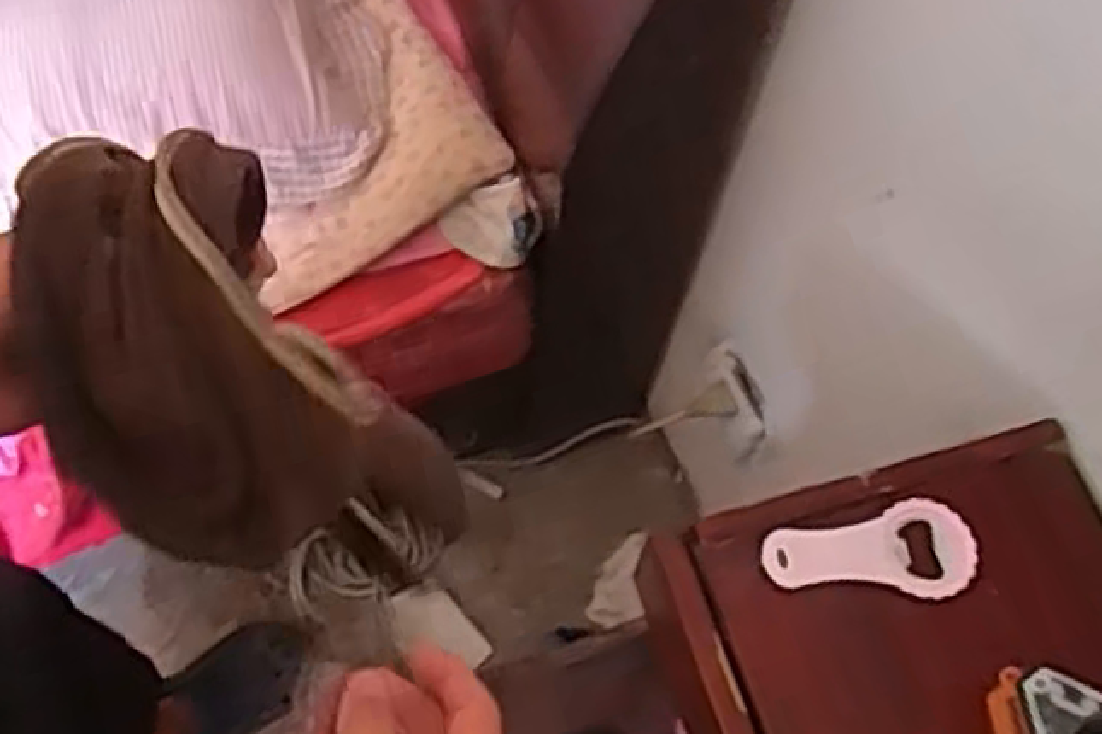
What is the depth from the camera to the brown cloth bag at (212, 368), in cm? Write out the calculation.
Opposite edges: (52, 143), (306, 539)
Actual size across the view ≈ 17.9 cm
Apparent size = √((306 − 52)² + (539 − 143)²) = 470 px
Focal length ≈ 1190 px
Distance = focal length × actual size / apparent size = 1190 × 17.9 / 470 = 45.3 cm
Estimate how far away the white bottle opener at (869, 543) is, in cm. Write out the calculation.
Opposite edges: (762, 540), (980, 556)
Actual size across the view ≈ 10.6 cm
Apparent size = √((980 − 762)² + (556 − 540)²) = 219 px
Distance = focal length × actual size / apparent size = 1190 × 10.6 / 219 = 57.6 cm
